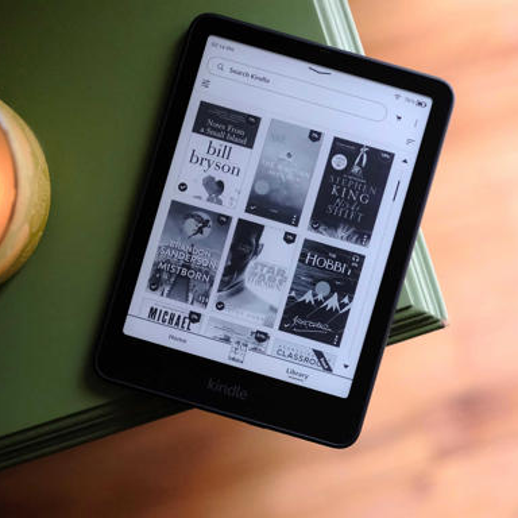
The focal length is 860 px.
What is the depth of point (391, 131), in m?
0.405
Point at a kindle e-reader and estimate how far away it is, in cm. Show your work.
Position in the image: (273, 229)
Opposite edges: (220, 412), (325, 47)
Apparent span = sqrt((325 - 220)^2 + (412 - 47)^2) = 380 px
Actual span: about 17.5 cm
Depth = focal length * actual span / apparent span = 860 * 17.5 / 380 = 39.6 cm
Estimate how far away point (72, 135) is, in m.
0.399
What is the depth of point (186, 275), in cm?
39.8
